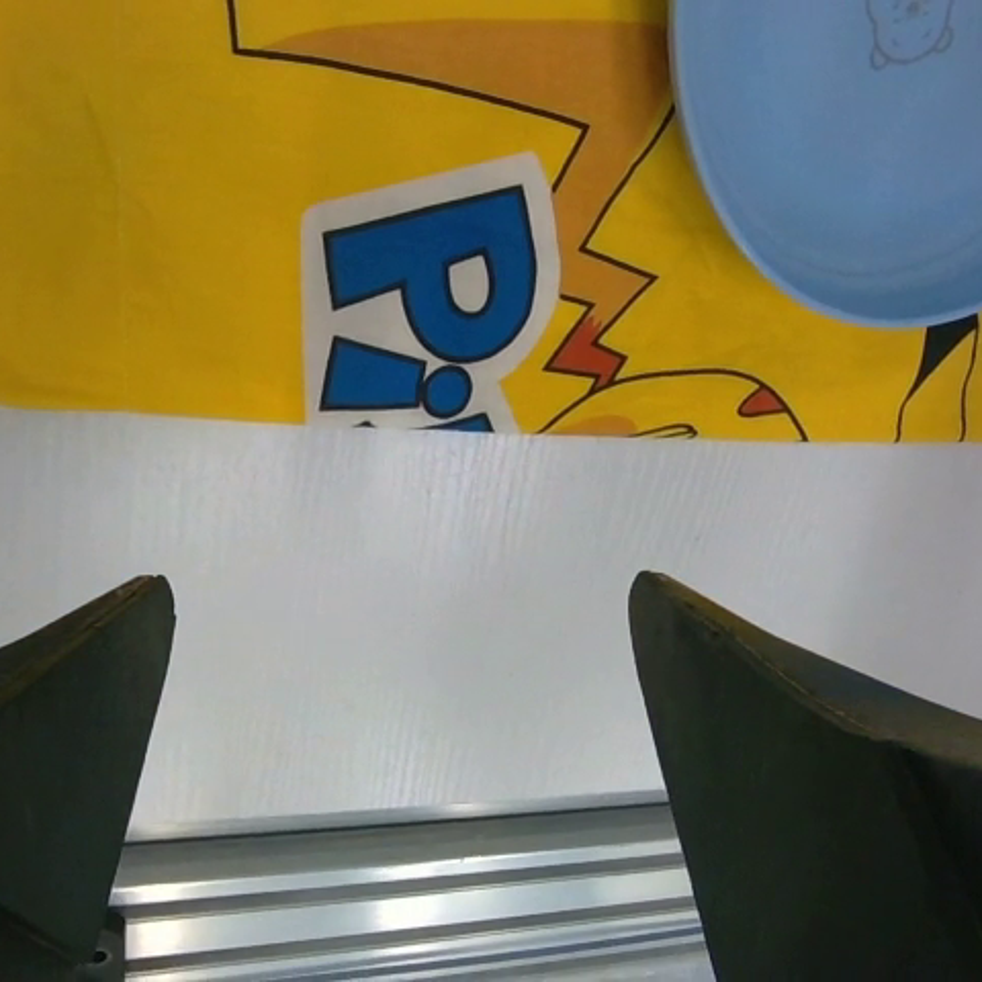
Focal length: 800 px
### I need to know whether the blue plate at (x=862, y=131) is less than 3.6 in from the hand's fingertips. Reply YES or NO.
NO

